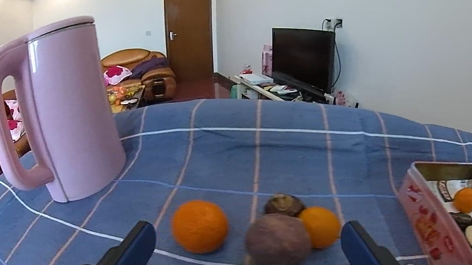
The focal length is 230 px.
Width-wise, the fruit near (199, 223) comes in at 4.6 cm.
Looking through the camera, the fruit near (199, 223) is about 16.5 cm away.
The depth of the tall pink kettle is 19.3 cm.
